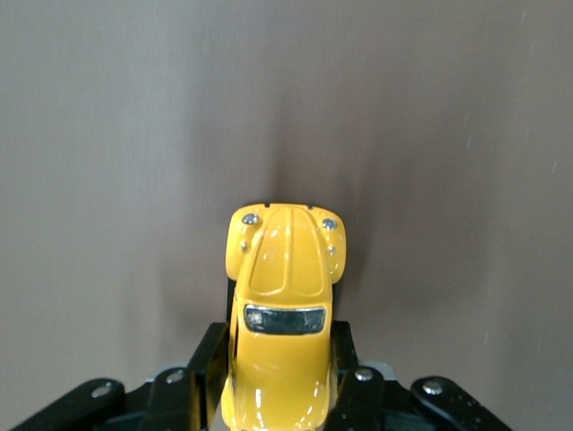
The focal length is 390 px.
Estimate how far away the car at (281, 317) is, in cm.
13.9
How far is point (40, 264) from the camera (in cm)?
15.8
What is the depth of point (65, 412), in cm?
9.9
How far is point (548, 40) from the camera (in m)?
0.16
